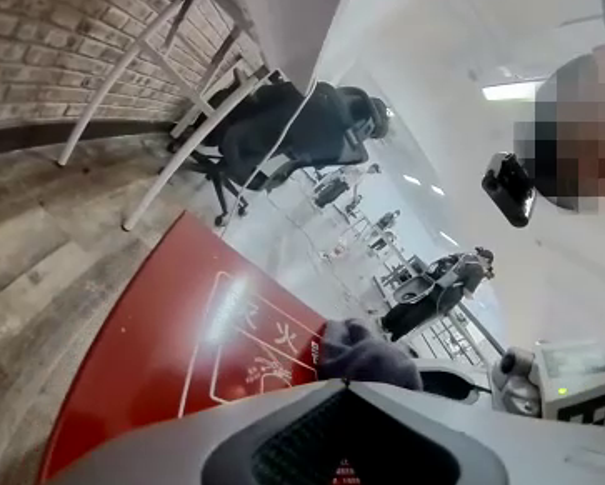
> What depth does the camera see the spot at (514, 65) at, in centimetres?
176.6
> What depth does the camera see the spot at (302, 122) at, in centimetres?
110.1
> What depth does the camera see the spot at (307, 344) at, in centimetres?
19.0
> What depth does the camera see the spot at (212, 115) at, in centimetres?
70.9
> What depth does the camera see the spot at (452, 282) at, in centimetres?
240.6
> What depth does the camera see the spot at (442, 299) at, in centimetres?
241.7
